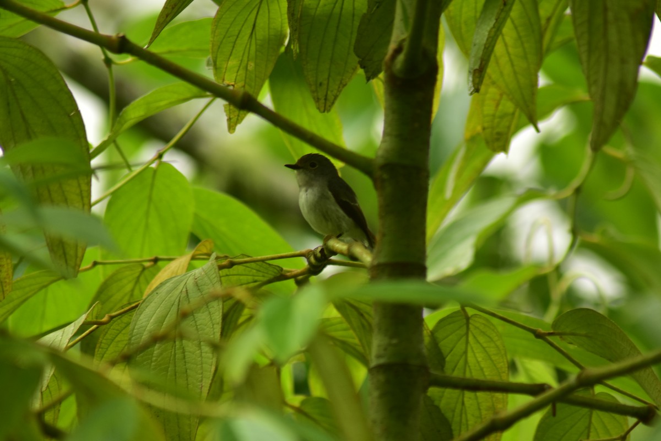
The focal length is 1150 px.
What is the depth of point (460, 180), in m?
1.662
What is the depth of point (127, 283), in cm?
134.6
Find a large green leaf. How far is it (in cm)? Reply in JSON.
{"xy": [150, 109], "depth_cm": 131.9}
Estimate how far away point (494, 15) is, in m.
1.115
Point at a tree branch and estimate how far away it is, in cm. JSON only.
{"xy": [552, 344], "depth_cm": 121.9}
